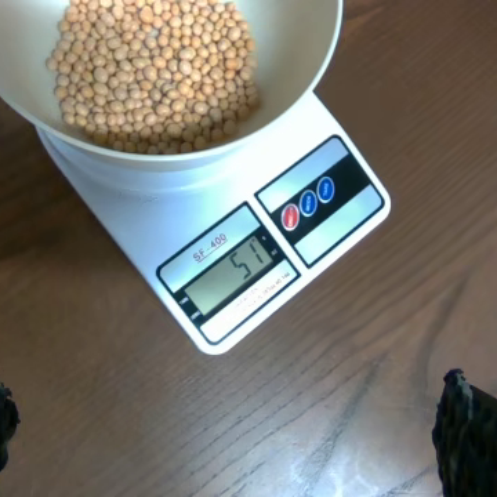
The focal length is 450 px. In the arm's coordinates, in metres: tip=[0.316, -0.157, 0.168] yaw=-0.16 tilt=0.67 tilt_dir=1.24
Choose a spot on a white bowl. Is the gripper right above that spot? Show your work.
White bowl: at (8, 32)
Going straight down, the gripper lands at: (189, 365)
Error right in the image: about -0.093 m
Error up in the image: about 0.158 m
Image right, in the arm's axes = (cos(yaw), sin(yaw)) = (cos(-0.16), sin(-0.16)) = (0.987, -0.159)
Image up, in the arm's axes = (-sin(yaw), cos(yaw)) = (0.159, 0.987)
Move = error right * image right + error up * image up = -0.093 * (0.987, -0.159) + 0.158 * (0.159, 0.987) = (-0.067, 0.171) m
Goal = tip + move = (0.316, -0.157) + (-0.067, 0.171) = (0.249, 0.014) m
Distance to move = sqrt((-0.067)^2 + 0.171^2) = 0.184 m
Lined up (within 0.02 m)? 0.184 >= 0.02, so no
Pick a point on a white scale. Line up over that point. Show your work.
White scale: at (229, 229)
Going straight down, the gripper lands at: (189, 365)
Error right in the image: about 0.021 m
Error up in the image: about 0.077 m
Image right, in the arm's axes = (cos(yaw), sin(yaw)) = (cos(-0.16), sin(-0.16)) = (0.987, -0.159)
Image up, in the arm's axes = (-sin(yaw), cos(yaw)) = (0.159, 0.987)
Move = error right * image right + error up * image up = 0.021 * (0.987, -0.159) + 0.077 * (0.159, 0.987) = (0.033, 0.073) m
Goal = tip + move = (0.316, -0.157) + (0.033, 0.073) = (0.349, -0.084) m
Distance to move = sqrt(0.033^2 + 0.073^2) = 0.080 m
Lined up before moving (within 0.02 m)? 0.080 >= 0.02, so no
